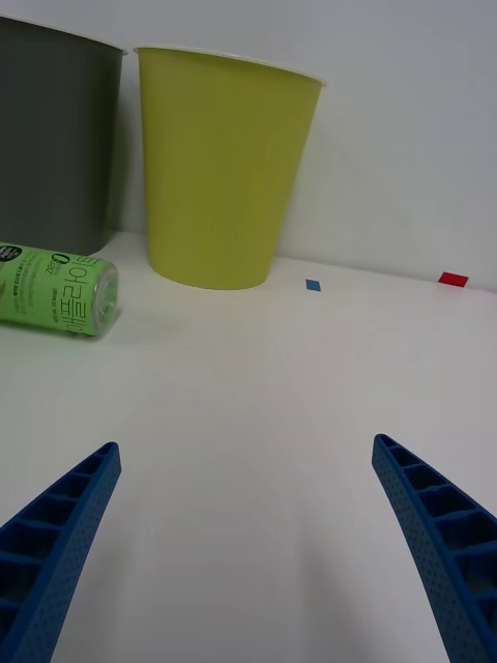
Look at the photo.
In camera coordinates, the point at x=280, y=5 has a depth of 483 millimetres.
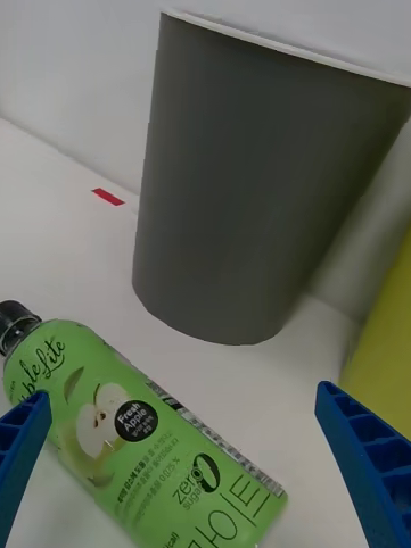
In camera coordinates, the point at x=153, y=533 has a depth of 197 millimetres.
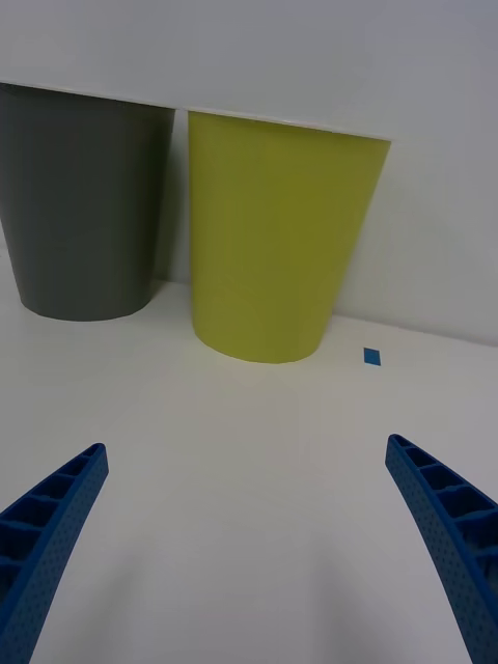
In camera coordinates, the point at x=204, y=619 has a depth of 206 millimetres.
